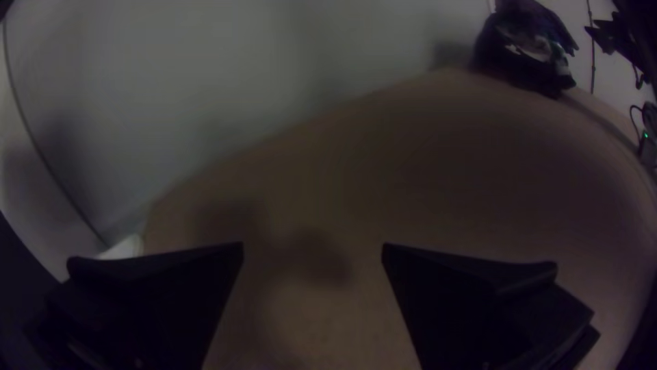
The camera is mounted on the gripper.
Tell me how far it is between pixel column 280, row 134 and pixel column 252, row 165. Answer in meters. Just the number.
0.108
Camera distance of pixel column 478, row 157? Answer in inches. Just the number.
10.2
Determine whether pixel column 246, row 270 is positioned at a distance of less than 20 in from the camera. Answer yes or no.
Yes
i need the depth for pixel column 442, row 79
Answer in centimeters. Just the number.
50.0
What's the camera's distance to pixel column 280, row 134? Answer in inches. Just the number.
19.5
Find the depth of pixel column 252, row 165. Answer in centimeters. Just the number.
42.9
